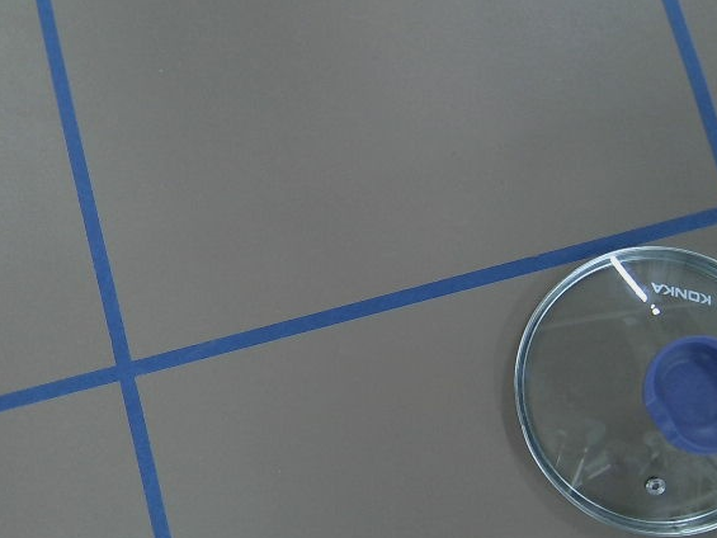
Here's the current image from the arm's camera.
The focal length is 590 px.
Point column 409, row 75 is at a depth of 39 cm.
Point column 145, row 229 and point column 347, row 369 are 16 cm apart.
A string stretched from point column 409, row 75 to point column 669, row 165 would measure 18 cm.
